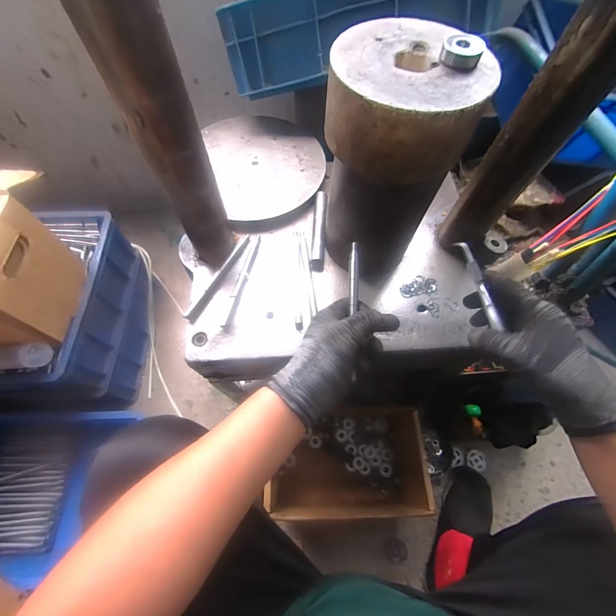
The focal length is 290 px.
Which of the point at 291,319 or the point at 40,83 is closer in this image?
the point at 291,319

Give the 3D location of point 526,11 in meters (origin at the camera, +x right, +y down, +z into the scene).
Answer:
(0.424, -0.577, 0.572)

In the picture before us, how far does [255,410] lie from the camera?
280 mm

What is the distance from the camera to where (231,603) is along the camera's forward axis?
33.7cm

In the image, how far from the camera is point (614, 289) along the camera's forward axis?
776 millimetres

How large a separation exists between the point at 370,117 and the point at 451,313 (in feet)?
0.970

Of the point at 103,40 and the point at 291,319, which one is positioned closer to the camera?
the point at 103,40

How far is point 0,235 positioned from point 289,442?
0.531 metres

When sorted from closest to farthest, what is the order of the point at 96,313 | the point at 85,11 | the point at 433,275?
the point at 85,11 → the point at 433,275 → the point at 96,313

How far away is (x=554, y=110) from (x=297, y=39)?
0.392 meters

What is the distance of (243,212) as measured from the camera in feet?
1.576

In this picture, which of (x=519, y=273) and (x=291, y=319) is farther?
(x=519, y=273)

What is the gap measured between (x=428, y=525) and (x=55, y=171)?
4.815 ft

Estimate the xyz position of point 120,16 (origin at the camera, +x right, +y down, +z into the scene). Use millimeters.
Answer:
(-130, -202, 204)

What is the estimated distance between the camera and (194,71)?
2.406 ft

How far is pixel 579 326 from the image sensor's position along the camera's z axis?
53.5 cm

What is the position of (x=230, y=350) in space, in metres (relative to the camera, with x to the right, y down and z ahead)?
(-0.106, 0.058, 0.404)

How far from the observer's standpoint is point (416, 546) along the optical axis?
652mm

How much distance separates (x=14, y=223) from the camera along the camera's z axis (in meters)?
0.465

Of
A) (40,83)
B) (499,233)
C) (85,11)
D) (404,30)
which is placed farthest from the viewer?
(40,83)

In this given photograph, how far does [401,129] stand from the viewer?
9.48 inches

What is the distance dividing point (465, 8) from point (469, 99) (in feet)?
1.138

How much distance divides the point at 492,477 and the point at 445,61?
85.0 cm
